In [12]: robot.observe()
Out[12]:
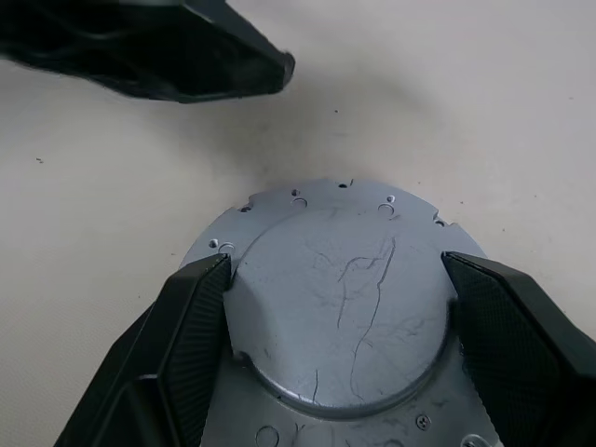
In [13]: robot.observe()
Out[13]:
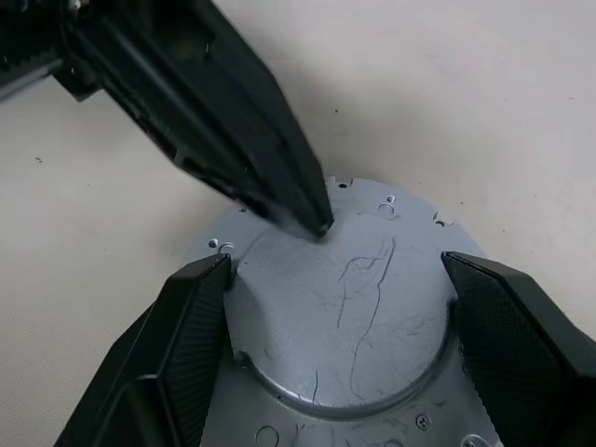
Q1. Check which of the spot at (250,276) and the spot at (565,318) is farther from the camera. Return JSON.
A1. {"value": "spot at (250,276)"}

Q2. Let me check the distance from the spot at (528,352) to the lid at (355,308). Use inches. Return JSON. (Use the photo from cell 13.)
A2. {"value_in": 1.5}

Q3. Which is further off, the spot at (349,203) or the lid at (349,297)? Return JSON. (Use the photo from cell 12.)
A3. {"value": "spot at (349,203)"}

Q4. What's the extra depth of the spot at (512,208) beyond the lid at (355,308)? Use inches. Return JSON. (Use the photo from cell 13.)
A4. {"value_in": 2.4}

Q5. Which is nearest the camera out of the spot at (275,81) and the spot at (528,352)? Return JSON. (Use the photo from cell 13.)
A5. {"value": "spot at (528,352)"}

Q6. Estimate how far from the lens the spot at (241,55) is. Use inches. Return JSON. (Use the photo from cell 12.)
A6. {"value_in": 3.1}

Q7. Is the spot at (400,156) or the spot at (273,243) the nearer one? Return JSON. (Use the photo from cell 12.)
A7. {"value": "spot at (273,243)"}

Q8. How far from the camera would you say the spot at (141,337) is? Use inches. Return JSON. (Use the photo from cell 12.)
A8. {"value_in": 2.5}

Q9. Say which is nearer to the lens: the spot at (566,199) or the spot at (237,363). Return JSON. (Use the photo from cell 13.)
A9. {"value": "spot at (237,363)"}

